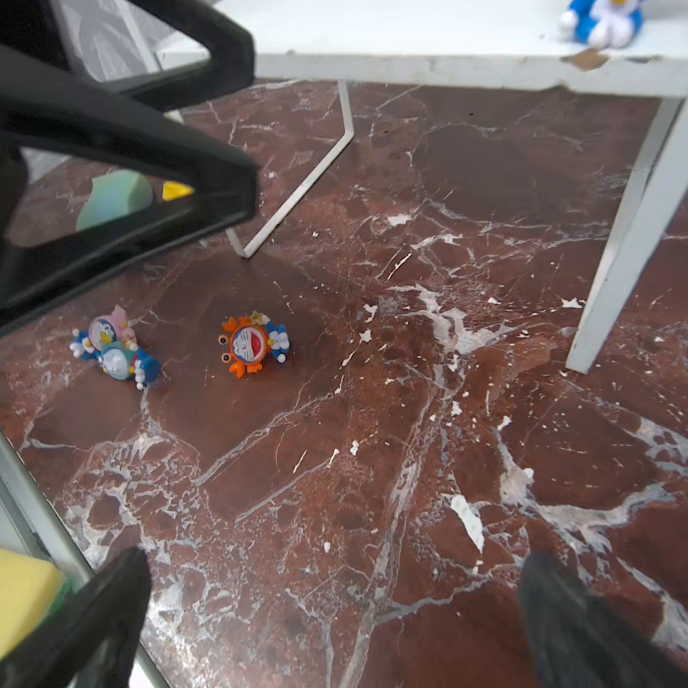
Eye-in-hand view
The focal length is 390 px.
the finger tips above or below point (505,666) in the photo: Above.
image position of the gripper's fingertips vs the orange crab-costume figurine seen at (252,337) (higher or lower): Lower.
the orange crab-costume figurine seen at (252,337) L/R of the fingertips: Left.
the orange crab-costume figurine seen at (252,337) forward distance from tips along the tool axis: 8 inches.
